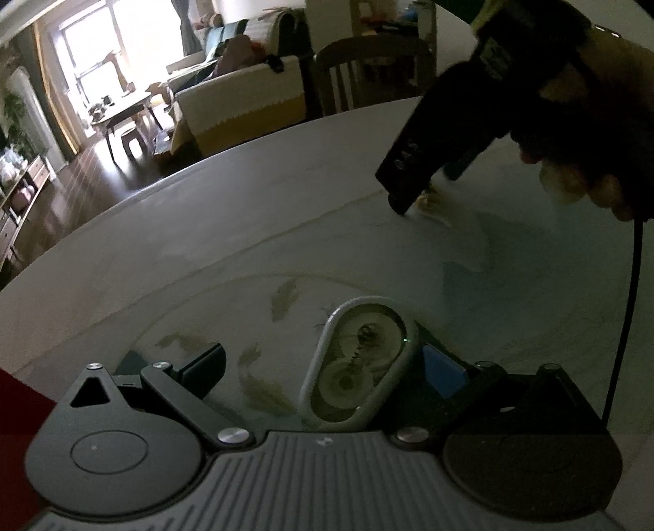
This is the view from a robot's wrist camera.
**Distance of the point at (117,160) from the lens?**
94.2 inches

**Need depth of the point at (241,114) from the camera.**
57.6 inches

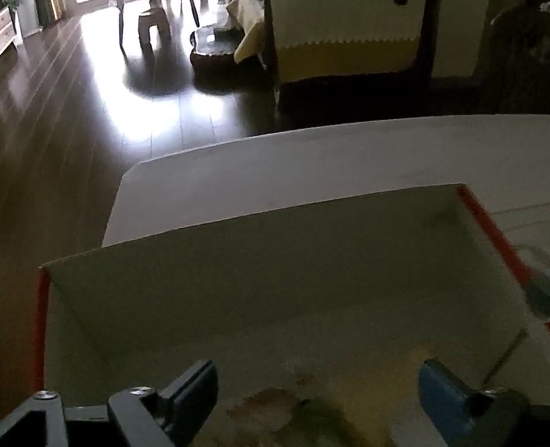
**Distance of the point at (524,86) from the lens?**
43.3 inches

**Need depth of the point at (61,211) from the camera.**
62.3 inches

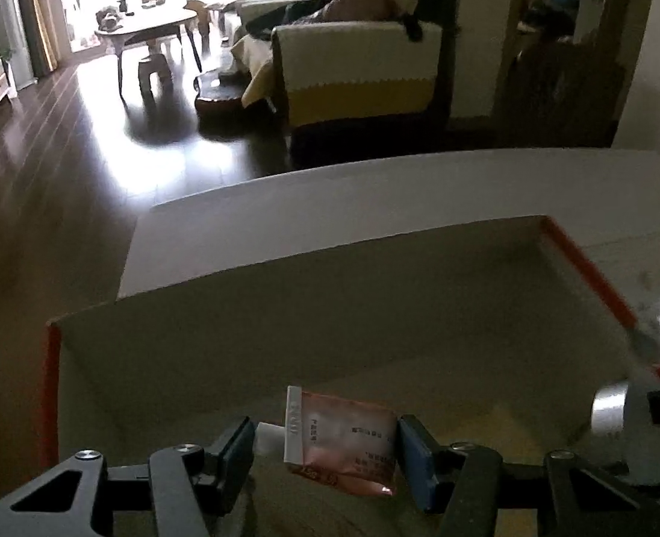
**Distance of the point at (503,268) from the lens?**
10.6 inches

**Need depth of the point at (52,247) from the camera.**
60.7 inches

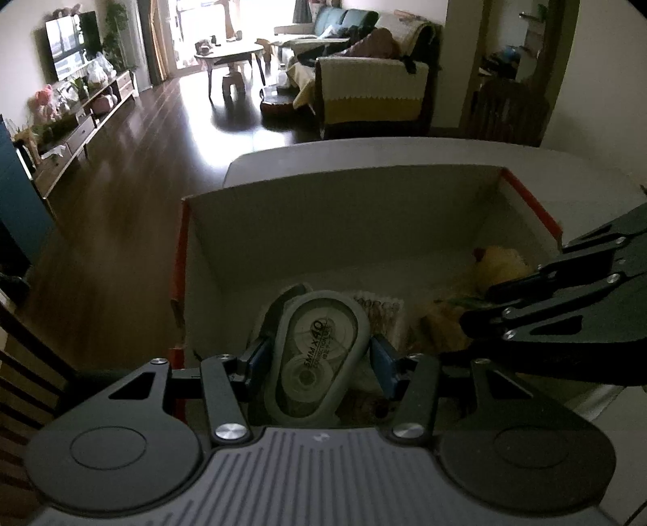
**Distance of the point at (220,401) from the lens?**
2.9 inches

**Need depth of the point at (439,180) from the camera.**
9.2 inches

